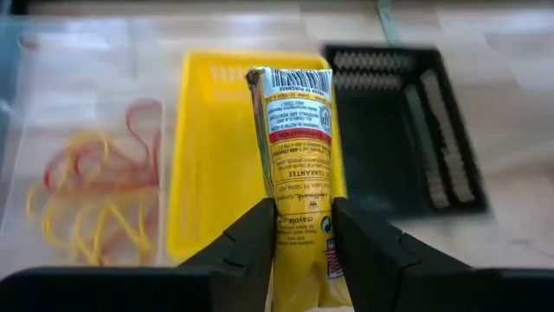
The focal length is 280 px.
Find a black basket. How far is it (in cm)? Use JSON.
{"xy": [407, 148], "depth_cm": 27.0}
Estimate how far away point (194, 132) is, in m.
0.213
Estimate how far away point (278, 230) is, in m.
0.093
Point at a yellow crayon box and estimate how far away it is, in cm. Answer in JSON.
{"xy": [301, 181], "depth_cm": 9.3}
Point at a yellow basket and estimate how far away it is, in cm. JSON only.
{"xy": [208, 165], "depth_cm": 23.4}
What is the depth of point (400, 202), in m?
0.250
